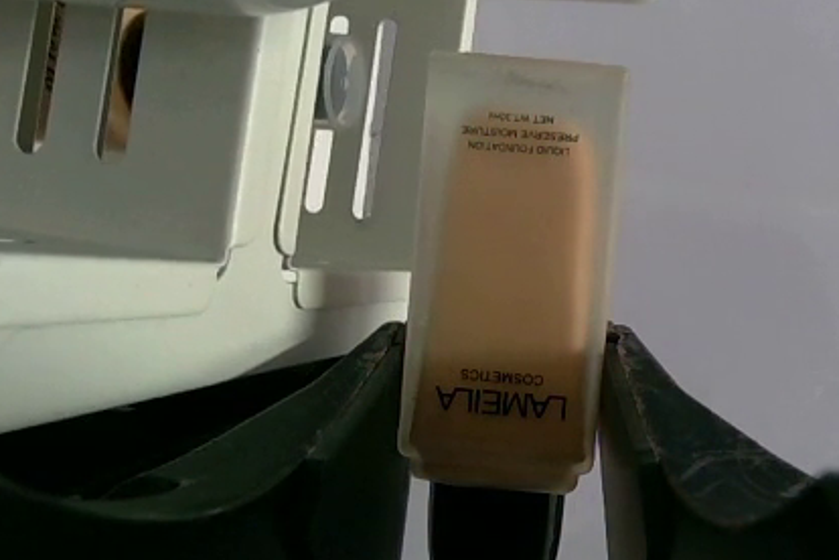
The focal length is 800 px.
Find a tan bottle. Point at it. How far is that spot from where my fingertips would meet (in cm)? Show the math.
Where the fingertips would meet: pixel (505, 341), depth ~ 14.9 cm
Tan bottle: pixel (505, 335), depth ~ 12.3 cm
Forward = object depth - fingertip depth = 12.3 - 14.9 = -2.6 cm
Right of the fingertips ~ 0.1 cm
Down from the fingertips ~ -0.4 cm
Straight-line distance = sqrt(forward**2 + right**2 + down**2) = sqrt((-2.6)**2 + 0.1**2 + (-0.4)**2) = 2.6 cm
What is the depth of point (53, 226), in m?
0.108
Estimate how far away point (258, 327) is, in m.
0.115
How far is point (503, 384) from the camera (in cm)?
12.3
